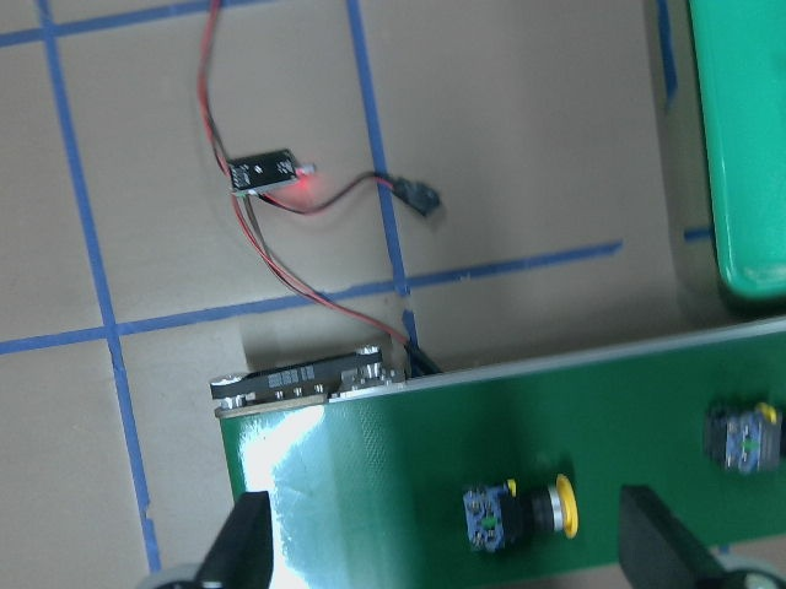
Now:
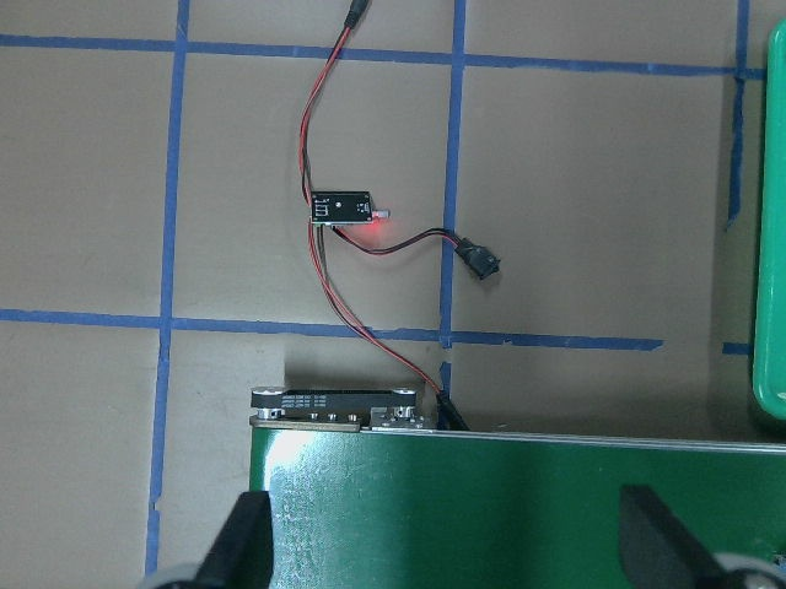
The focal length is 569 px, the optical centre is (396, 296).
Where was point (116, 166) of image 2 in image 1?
[14, 178]
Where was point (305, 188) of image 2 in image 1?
[219, 159]
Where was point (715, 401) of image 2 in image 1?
[685, 291]
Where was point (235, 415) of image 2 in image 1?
[205, 409]
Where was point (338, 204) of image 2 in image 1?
[257, 168]
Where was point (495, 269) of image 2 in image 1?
[436, 203]
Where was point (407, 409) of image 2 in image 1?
[375, 367]
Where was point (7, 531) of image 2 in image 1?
[8, 570]
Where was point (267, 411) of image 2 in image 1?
[230, 400]
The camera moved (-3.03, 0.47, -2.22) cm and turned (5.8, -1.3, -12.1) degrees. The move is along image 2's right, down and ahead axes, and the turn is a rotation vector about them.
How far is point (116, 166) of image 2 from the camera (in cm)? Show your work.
In image 1: (14, 178)
Lens distortion: small
Without the rotation = (14, 178) rotated by (-5.8, 1.3, 12.1) degrees = (66, 165)
Shift in x = 66 − 116 = -50 px
Pixels from centre = 66 − 396 = -330 px
Depth = (focal length × move right − pixels from centre × move ahead) ÷ shift = (569 × (-3.03) − (-330) × (-2.22)) ÷ (-50) = (-1724.07 − 732.6) ÷ (-50) = -2456.67 ÷ (-50) = 49.1 cm
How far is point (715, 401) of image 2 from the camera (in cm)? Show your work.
In image 1: (685, 291)
Lens distortion: small
Without the rotation = (685, 291) rotated by (-5.8, 1.3, 12.1) degrees = (693, 412)
Shift in x = 693 − 715 = -22 px
Pixels from centre = 693 − 396 = 297 px
Depth = (focal length × move right − pixels from centre × move ahead) ÷ shift = (569 × (-3.03) − 297 × (-2.22)) ÷ (-22) = (-1724.07 − (-659.34)) ÷ (-22) = -1064.73 ÷ (-22) = 48.4 cm
